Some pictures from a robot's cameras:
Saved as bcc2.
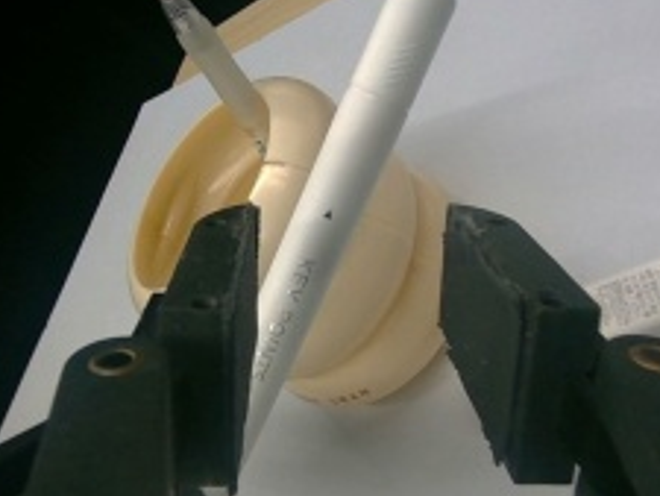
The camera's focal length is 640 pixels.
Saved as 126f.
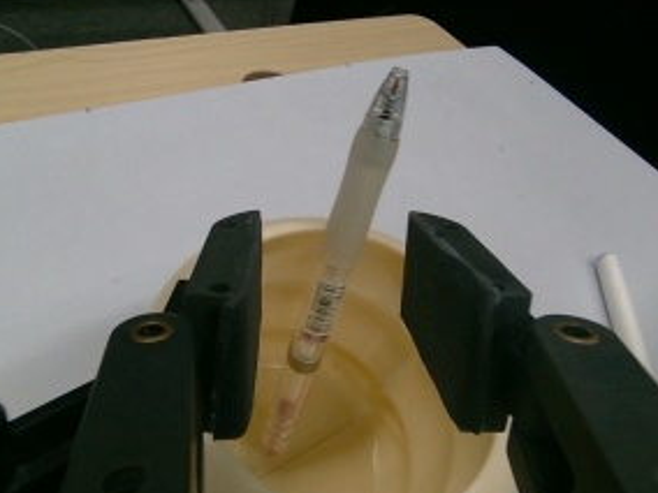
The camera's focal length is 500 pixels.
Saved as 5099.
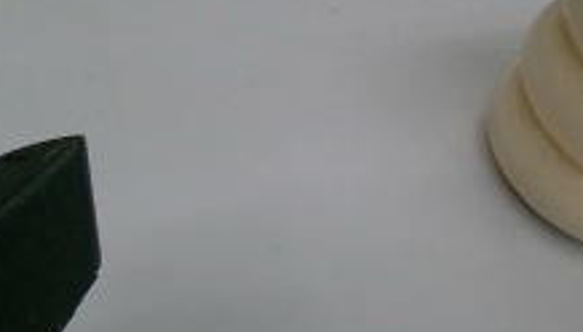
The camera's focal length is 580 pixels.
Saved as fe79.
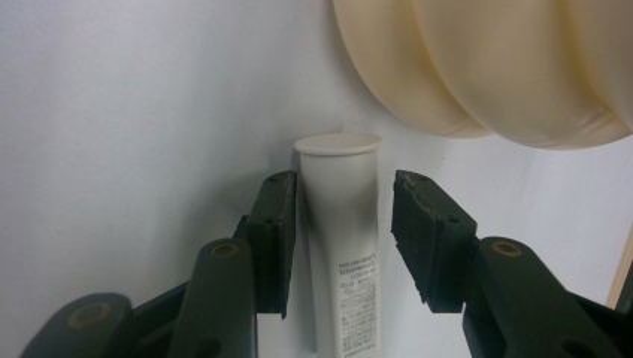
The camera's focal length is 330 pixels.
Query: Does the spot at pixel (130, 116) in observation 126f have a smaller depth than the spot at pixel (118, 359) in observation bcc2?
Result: nope
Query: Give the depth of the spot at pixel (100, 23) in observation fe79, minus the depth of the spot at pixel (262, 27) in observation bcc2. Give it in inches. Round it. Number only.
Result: -19
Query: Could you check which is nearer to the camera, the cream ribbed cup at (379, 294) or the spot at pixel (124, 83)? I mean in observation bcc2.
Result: cream ribbed cup at (379, 294)
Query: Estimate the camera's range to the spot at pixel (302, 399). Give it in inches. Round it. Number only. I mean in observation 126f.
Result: 7
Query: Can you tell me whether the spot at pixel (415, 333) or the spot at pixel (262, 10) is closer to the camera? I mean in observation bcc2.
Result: spot at pixel (415, 333)
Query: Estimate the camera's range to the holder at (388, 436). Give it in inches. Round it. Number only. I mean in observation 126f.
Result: 8
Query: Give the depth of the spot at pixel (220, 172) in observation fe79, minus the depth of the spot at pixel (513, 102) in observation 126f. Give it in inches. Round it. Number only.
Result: -13
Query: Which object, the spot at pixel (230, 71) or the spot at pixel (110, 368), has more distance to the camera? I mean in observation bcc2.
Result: spot at pixel (230, 71)
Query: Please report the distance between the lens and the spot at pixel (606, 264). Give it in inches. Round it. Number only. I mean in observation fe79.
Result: 9
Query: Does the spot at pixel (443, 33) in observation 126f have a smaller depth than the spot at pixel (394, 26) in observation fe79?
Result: nope
